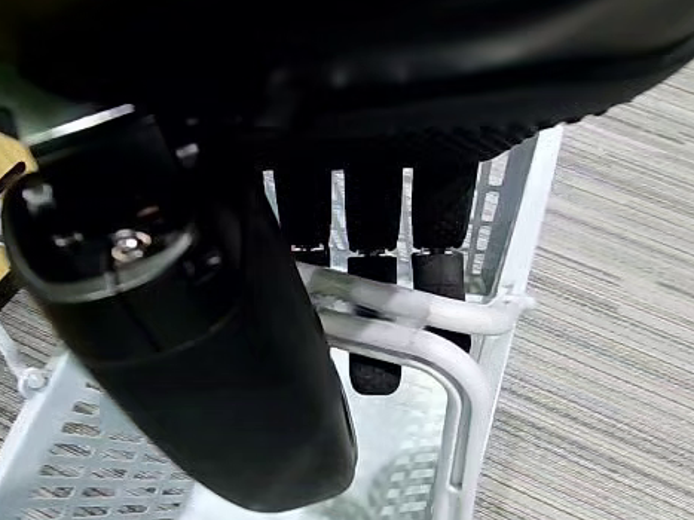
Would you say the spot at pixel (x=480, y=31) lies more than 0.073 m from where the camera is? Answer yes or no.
no
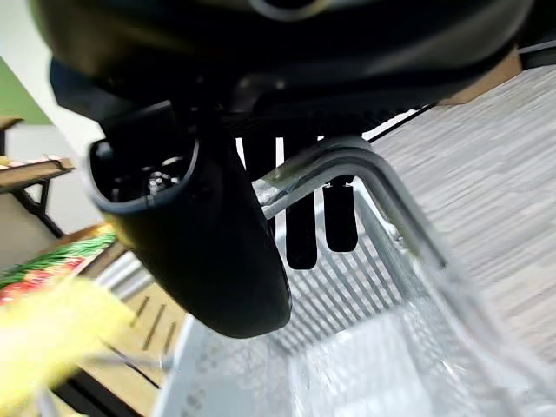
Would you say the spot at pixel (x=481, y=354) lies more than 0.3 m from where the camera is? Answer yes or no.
no
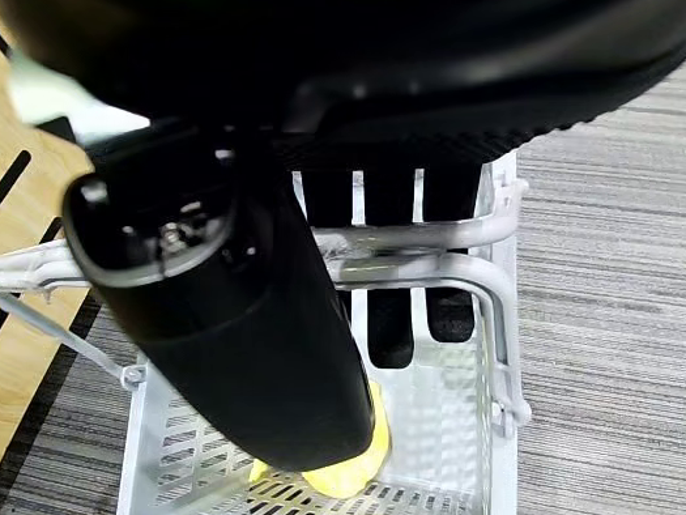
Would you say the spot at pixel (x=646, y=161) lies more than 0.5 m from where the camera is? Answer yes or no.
yes
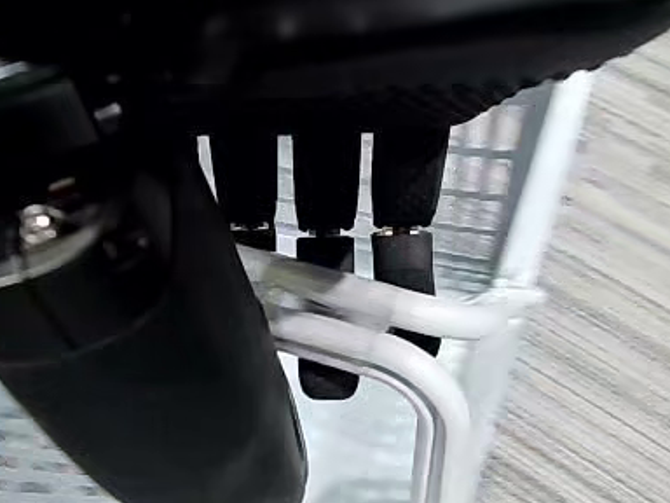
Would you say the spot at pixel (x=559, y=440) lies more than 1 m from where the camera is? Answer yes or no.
no
